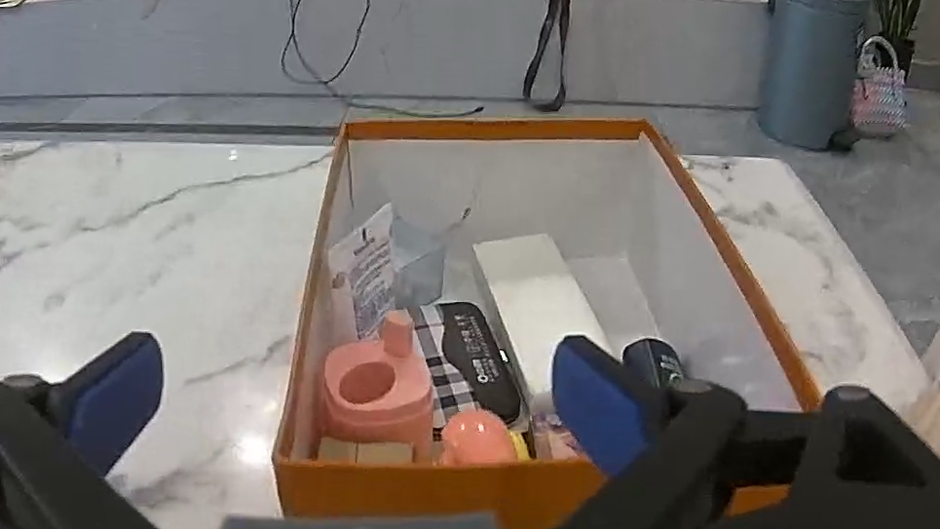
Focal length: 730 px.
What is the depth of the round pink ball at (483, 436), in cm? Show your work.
True size ≈ 2.6 cm
Edge pixels: (441, 438), (510, 436)
Apparent size = √((510 - 441)² + (438 - 436)²) = 69 px
Distance = focal length × true size / apparent size = 730 × 2.6 / 69 = 27.5 cm
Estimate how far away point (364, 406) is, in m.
0.311
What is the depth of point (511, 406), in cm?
37.2
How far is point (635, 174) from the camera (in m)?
0.487
